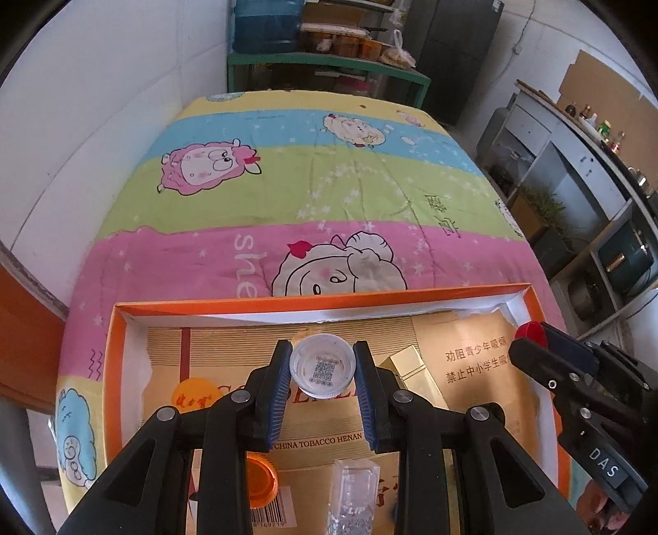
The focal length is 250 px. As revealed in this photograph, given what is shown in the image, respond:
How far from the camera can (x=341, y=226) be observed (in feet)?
0.66

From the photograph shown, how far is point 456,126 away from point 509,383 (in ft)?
8.13

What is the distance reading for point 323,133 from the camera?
0.29 metres

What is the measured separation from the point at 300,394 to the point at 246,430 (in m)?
0.07

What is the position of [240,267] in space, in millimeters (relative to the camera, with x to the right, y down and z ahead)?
(-58, -10, 170)

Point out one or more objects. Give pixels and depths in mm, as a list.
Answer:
- white QR-coded cap (322, 366): 112 mm
- orange-rimmed box (255, 305): 126 mm

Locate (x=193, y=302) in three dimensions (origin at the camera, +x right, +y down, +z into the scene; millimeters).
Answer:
(-67, 10, 118)

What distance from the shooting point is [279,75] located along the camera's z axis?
1234 millimetres

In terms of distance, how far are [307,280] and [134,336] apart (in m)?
0.12

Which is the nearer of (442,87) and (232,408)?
(232,408)

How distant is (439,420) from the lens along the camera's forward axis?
6.8 cm

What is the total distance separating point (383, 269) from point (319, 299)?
0.239ft

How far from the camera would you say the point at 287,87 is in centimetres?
130.0

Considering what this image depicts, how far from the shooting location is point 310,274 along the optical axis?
173 mm

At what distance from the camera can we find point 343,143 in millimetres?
281

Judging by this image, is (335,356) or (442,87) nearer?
(335,356)

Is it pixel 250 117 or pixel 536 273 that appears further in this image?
pixel 250 117

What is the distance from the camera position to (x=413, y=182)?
0.26 meters
